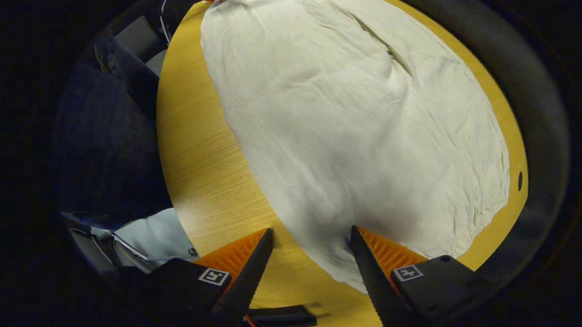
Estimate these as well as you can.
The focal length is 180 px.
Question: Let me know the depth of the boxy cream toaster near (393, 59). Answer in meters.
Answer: There isn't a boxy cream toaster in this view.

Question: Point to the table.
Answer: (200, 138)

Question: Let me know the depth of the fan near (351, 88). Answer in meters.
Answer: I can't see the fan here.

